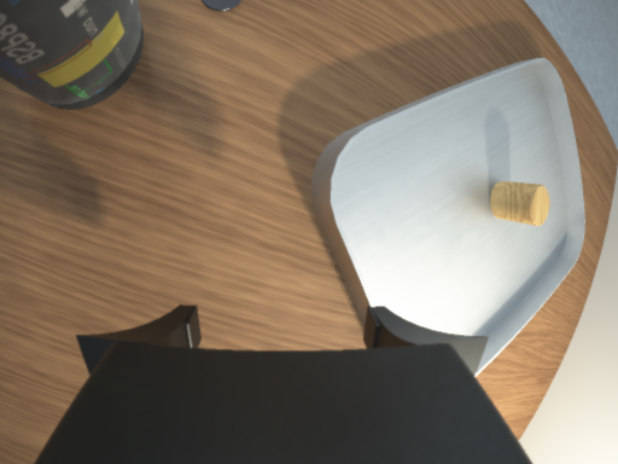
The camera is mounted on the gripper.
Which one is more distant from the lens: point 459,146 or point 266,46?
Point 459,146.
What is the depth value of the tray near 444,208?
Approximately 225 mm.
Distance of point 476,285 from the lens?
Approximately 253 mm.
